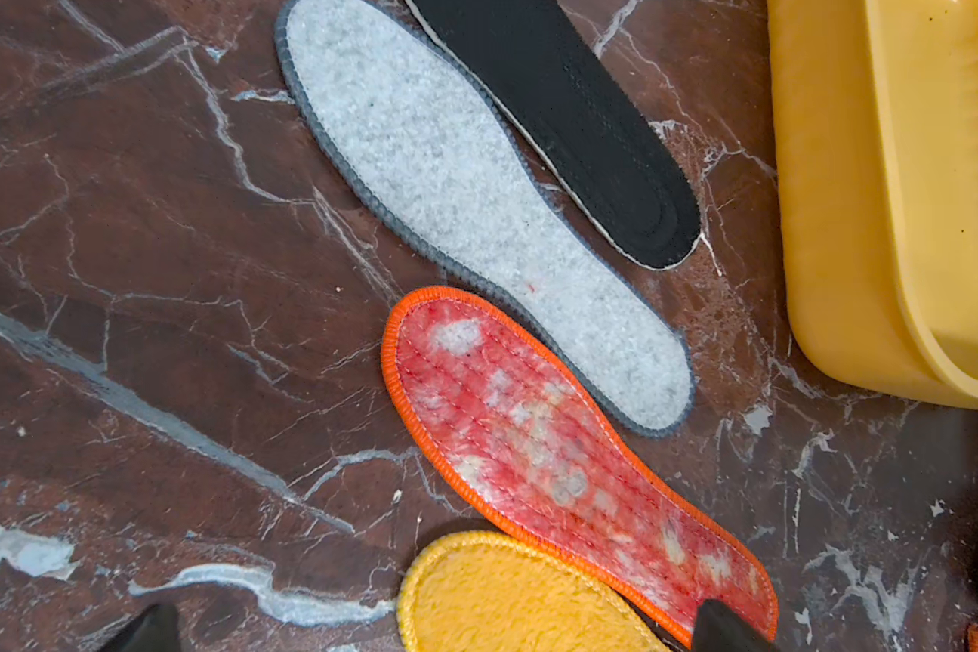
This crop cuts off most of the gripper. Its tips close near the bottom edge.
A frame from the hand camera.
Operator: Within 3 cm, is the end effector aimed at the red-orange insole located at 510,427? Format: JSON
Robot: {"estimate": false}
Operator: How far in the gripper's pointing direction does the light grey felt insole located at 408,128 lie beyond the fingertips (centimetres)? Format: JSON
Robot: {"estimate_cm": 18.4}
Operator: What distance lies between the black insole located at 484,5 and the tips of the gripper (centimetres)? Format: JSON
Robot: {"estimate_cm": 26.5}
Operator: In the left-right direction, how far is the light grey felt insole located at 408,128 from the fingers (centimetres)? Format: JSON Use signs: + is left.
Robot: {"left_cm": 1.3}
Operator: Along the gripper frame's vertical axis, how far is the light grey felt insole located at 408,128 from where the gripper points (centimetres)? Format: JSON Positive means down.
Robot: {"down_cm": -6.5}
